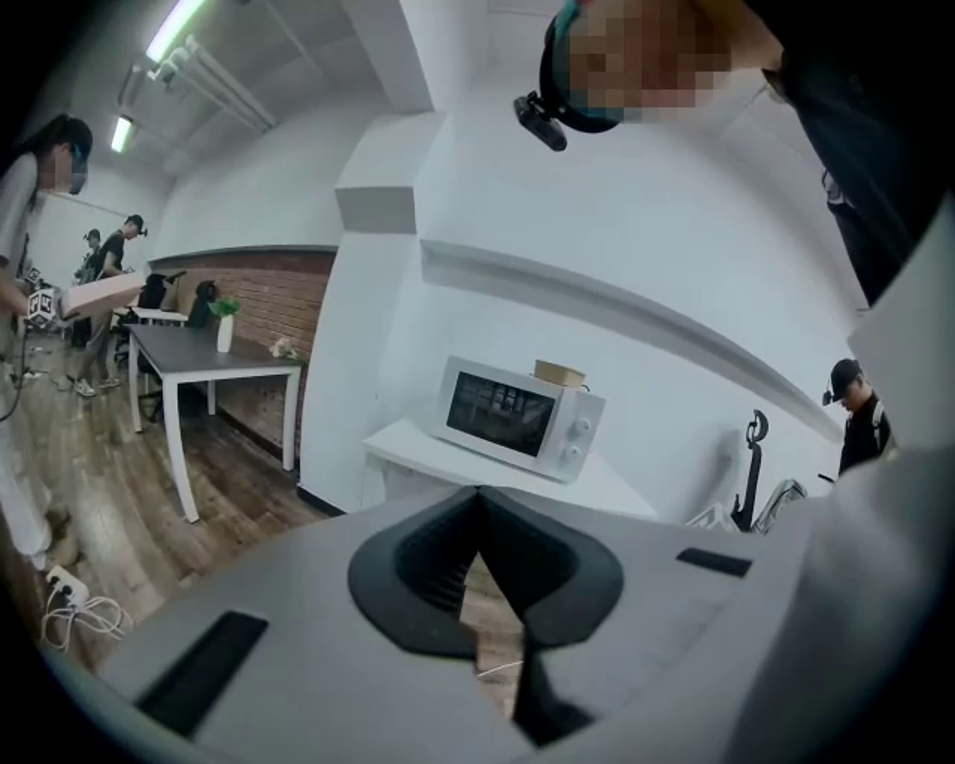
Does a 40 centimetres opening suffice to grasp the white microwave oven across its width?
yes
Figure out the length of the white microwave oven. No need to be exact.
about 43 centimetres
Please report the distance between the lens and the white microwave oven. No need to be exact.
about 57 centimetres
